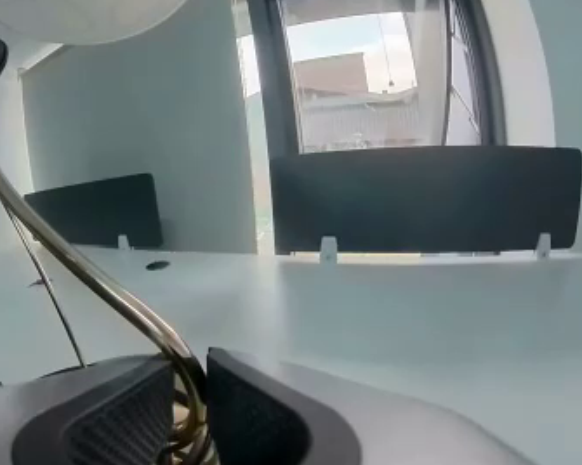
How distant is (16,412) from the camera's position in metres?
0.034

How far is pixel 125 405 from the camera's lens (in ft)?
0.201

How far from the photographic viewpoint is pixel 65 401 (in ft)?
0.152

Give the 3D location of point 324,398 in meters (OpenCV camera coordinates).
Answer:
(0.012, 0.049, 0.074)

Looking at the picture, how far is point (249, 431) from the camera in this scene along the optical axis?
0.079 meters

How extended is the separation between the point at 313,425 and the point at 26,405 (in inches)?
2.97

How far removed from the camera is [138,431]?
6.7cm

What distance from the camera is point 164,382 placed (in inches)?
3.29

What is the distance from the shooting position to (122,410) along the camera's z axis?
0.195ft

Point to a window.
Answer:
[379,72]

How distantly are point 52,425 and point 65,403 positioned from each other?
11 mm

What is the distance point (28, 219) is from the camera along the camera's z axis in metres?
0.071

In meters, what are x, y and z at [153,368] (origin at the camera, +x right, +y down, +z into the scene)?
(-0.047, 0.051, 0.080)
